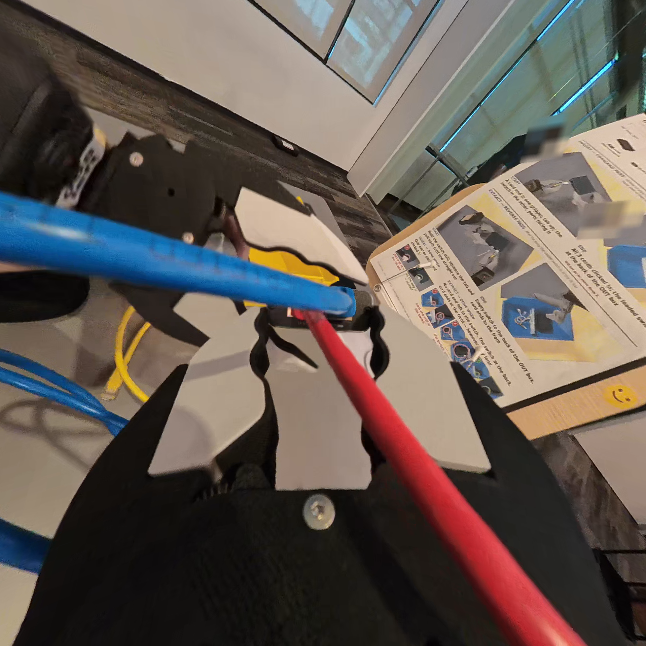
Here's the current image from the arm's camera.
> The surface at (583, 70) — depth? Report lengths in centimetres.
358.6 cm.
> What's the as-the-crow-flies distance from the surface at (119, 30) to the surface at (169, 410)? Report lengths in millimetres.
2970 mm.
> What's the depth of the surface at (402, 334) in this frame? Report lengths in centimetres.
10.5 cm.
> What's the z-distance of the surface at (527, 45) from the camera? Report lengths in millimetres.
3039 mm.
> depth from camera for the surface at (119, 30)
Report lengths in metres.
1.826 m.
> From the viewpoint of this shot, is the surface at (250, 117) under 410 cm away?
Yes.
